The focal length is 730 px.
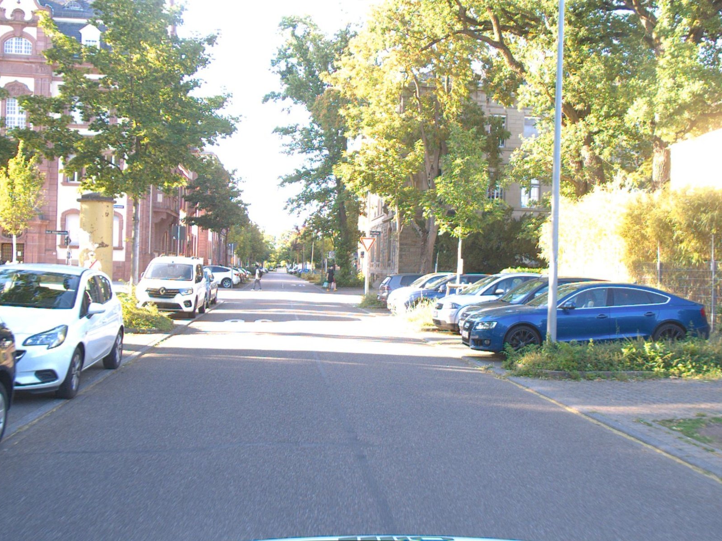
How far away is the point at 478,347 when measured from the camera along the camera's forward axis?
534 inches

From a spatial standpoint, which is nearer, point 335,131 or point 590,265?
point 590,265

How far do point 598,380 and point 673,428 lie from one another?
3.31m

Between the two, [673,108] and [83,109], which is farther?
[673,108]

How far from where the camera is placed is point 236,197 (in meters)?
58.6

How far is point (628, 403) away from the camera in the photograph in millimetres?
8969

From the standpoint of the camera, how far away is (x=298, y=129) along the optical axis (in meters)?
63.7

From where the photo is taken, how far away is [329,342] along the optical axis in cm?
1583

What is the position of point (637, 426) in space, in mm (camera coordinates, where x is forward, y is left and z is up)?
(7620, -2882, -1551)

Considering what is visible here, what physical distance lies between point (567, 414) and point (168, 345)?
9.01 metres

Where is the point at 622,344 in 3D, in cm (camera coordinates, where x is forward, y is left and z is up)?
(1224, -438, -119)

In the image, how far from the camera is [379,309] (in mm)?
29805

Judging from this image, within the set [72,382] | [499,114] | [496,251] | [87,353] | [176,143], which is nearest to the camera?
[72,382]

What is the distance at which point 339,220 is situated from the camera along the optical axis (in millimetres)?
61404

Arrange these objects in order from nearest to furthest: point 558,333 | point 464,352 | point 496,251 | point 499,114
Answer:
point 558,333, point 464,352, point 496,251, point 499,114

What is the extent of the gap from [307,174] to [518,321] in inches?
1958

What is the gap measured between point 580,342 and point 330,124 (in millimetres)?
42173

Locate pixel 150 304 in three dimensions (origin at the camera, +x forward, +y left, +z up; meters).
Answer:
(19.76, 5.73, -0.89)

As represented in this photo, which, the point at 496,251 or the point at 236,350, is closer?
the point at 236,350

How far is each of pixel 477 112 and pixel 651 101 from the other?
31.5 metres

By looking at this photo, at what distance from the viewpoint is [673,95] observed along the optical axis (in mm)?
26119

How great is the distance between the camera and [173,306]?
2177 centimetres

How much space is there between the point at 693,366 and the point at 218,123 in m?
13.3
